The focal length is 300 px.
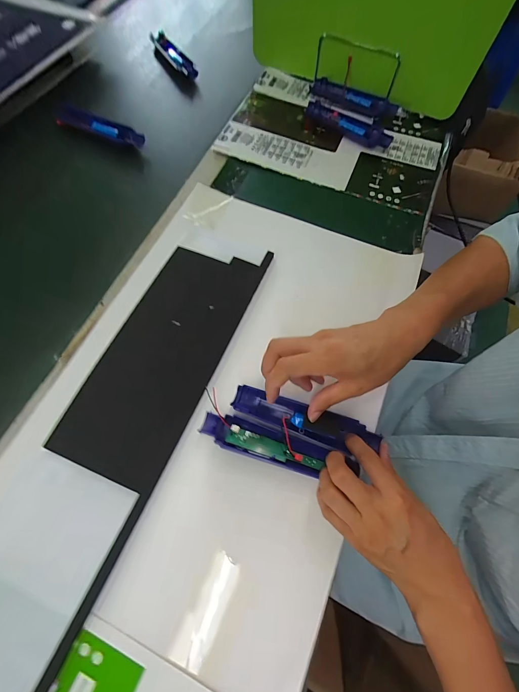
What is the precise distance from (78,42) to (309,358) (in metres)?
0.81

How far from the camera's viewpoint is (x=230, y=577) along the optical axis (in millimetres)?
285

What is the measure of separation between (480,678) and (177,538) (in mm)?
268

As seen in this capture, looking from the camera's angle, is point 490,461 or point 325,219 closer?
point 490,461

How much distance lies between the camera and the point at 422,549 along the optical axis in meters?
0.24

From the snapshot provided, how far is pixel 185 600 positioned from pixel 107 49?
104.6 cm

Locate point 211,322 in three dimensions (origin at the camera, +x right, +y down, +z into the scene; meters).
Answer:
(-0.062, -0.029, 0.391)

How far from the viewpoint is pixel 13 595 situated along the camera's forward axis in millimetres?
276

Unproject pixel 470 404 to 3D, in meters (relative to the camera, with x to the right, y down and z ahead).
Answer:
(0.229, 0.065, 0.320)

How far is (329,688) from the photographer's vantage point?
47.1 cm

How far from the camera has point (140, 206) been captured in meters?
0.65

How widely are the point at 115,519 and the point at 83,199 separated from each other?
2.095 ft

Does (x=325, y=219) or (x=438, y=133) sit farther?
(x=438, y=133)

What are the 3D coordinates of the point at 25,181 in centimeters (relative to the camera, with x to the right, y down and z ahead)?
(-47.5, -33.3, 62.6)

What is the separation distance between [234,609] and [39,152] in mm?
782

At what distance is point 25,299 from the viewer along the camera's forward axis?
815 mm

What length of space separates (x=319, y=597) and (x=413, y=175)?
2.038 ft

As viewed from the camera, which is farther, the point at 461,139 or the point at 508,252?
the point at 461,139

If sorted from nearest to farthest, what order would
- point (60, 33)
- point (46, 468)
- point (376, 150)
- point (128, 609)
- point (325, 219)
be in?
point (128, 609) < point (46, 468) < point (325, 219) < point (376, 150) < point (60, 33)

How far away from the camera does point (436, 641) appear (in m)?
0.23

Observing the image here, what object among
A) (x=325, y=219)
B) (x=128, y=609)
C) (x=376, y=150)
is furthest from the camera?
(x=376, y=150)

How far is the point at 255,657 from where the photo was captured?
258 mm

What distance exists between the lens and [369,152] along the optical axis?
0.55 meters
